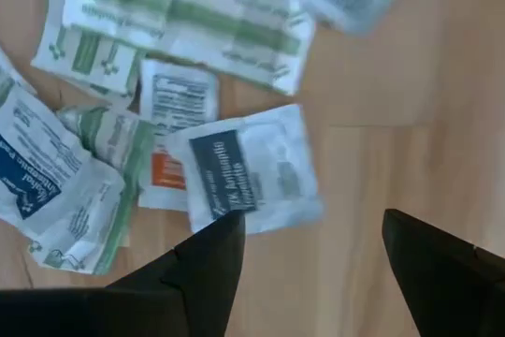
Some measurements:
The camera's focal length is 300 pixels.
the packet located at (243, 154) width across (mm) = 54
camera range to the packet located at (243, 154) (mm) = 127
